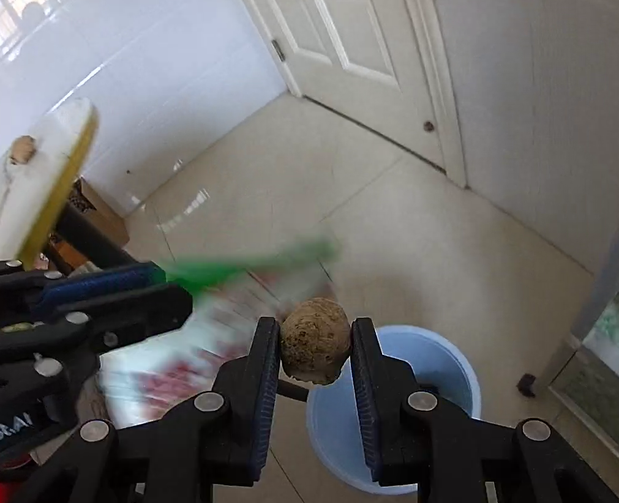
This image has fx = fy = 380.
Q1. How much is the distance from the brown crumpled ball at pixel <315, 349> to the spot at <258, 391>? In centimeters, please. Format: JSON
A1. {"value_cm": 2.5}

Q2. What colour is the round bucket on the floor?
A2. The bucket is light blue.

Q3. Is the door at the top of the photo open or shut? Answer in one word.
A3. Shut

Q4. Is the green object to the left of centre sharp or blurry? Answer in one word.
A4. Blurry

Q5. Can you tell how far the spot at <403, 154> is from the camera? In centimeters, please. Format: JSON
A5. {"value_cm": 110.2}

